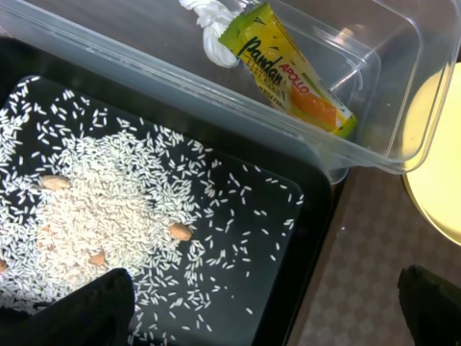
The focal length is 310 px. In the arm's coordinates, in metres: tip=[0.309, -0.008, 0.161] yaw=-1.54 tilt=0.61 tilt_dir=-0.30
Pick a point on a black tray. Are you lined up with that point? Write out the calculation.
Black tray: pixel (0, 61)
Going straight down, the gripper lands at: (217, 237)
Offset right in the picture ≈ -0.157 m
Offset up in the picture ≈ 0.126 m
Picture right, in the arm's axes = (cos(yaw), sin(yaw)) = (cos(-1.54), sin(-1.54)) = (0.031, -1.000)
Picture up, in the arm's axes = (-sin(yaw), cos(yaw)) = (1.000, 0.031)
Move = offset right × picture right + offset up × picture up = -0.157 × (0.031, -1.000) + 0.126 × (1.000, 0.031) = (0.121, 0.161) m
Goal = tip + move = (0.309, -0.008) + (0.121, 0.161) = (0.430, 0.153) m
Distance to move = √(0.121² + 0.161²) = 0.201 m
Lined up (within 0.02 m)? 0.201 ≥ 0.02, so no
